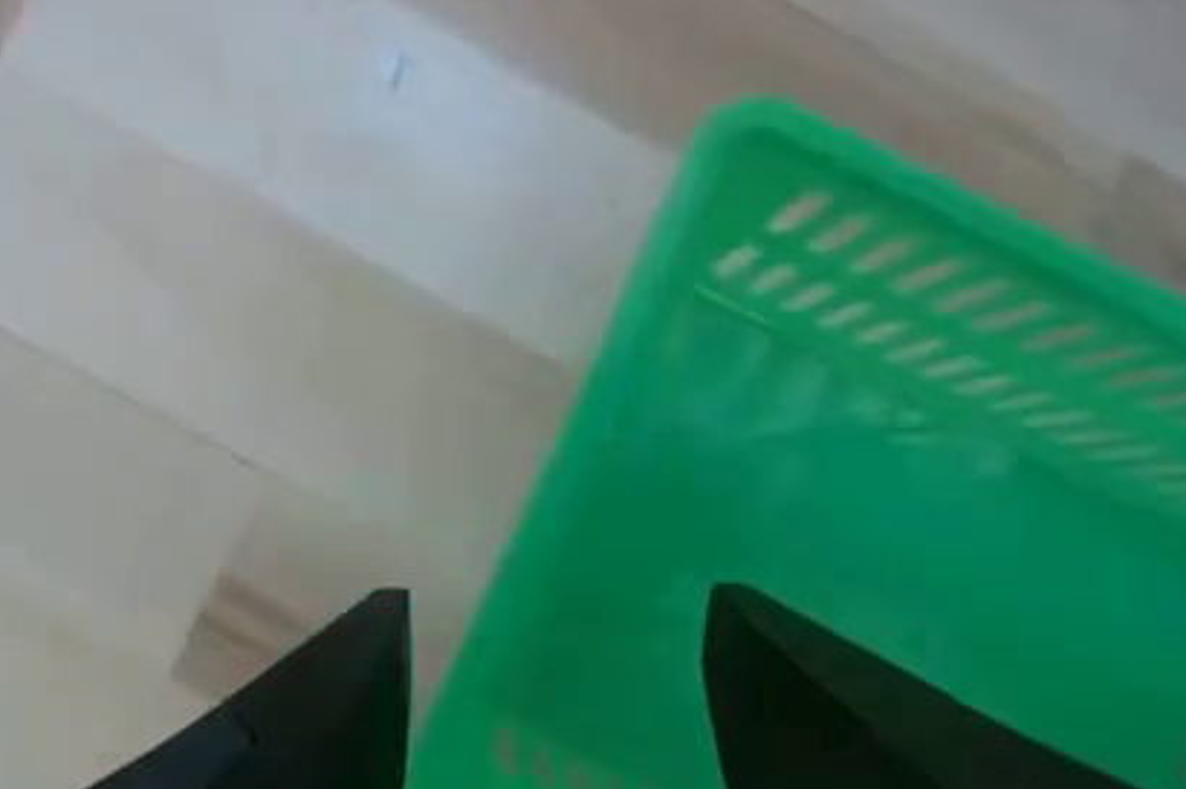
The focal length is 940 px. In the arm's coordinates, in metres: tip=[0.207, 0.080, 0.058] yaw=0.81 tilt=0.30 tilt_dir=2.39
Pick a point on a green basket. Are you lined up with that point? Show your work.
Green basket: at (956, 521)
Where the gripper would land: (526, 544)
Gap right in the image: about 0.086 m
Gap up in the image: about 0.004 m
Image right, in the arm's axes = (cos(yaw), sin(yaw)) = (cos(0.81), sin(0.81)) = (0.689, 0.724)
Image up, in the arm's axes = (-sin(yaw), cos(yaw)) = (-0.724, 0.689)
Move = gap right * image right + gap up * image up = 0.086 * (0.689, 0.724) + 0.004 * (-0.724, 0.689) = (0.056, 0.065) m
New position = tip + move = (0.207, 0.080) + (0.056, 0.065) = (0.263, 0.145) m
Distance to move = sqrt(0.056^2 + 0.065^2) = 0.086 m
Lined up (within 0.02 m)? 0.086 >= 0.02, so no
